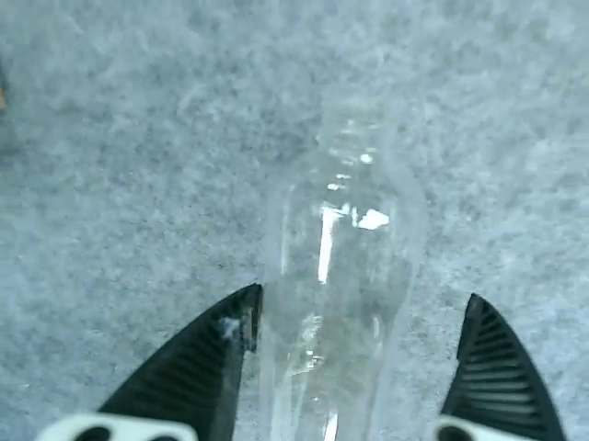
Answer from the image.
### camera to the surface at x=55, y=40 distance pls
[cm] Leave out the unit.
11

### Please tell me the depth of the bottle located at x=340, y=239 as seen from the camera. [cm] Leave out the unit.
13

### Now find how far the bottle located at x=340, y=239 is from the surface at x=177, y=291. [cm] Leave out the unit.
6

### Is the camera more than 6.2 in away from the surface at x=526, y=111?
No

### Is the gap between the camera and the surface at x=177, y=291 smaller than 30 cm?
Yes

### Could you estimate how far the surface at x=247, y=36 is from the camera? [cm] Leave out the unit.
11

